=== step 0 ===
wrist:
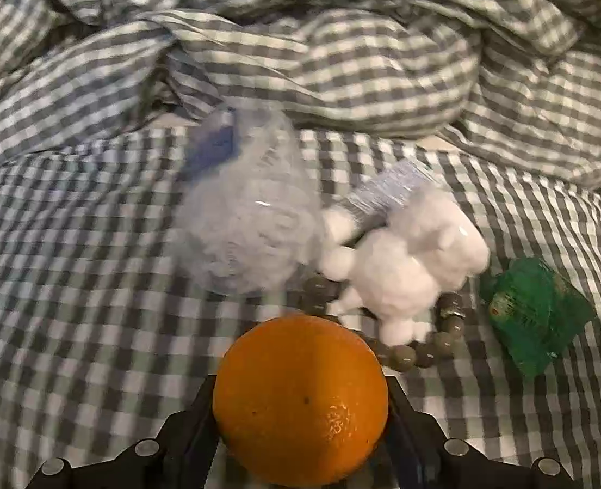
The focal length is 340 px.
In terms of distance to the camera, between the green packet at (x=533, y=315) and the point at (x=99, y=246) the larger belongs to the point at (x=99, y=246).
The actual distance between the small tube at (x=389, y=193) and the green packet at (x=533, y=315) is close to 11.1cm.
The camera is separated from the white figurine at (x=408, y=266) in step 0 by 13.3cm.
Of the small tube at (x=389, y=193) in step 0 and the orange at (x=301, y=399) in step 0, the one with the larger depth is the small tube.
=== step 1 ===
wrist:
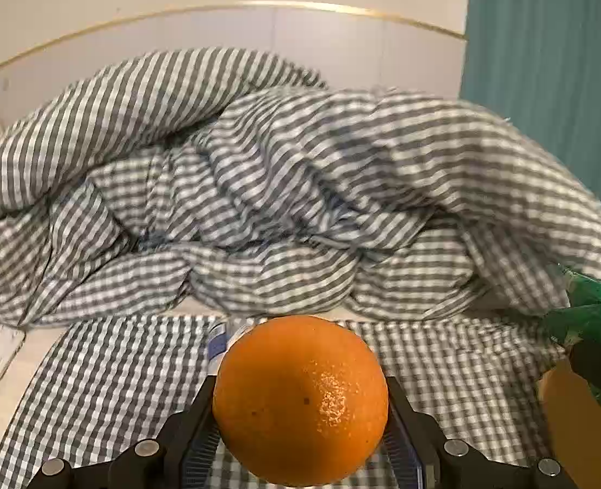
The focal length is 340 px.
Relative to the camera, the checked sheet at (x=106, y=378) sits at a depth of 36.2cm.
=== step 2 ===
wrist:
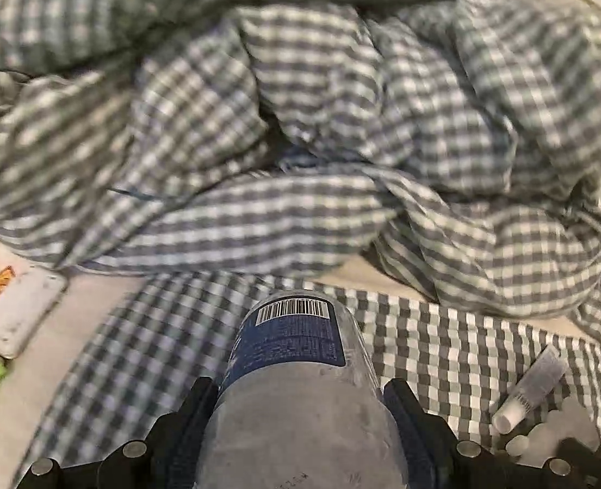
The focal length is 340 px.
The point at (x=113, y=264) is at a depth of 27.5cm.
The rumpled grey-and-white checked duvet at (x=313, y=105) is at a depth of 26.5cm.
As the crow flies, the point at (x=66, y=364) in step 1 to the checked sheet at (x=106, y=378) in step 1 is 7.3cm.
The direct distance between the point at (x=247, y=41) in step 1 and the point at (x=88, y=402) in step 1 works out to 117.7cm.
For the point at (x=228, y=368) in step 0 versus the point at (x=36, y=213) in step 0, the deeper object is the point at (x=36, y=213) in step 0.
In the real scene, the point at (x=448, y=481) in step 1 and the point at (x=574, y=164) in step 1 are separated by 203.3cm, point to point.
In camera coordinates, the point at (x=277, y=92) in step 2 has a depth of 25.3cm.
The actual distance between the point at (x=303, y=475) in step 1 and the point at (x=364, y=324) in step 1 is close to 40.6cm.
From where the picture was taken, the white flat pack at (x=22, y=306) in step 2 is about 24.1cm away.
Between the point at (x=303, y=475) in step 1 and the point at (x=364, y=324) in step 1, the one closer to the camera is the point at (x=303, y=475) in step 1.
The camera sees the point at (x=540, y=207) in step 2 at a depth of 25.3cm.
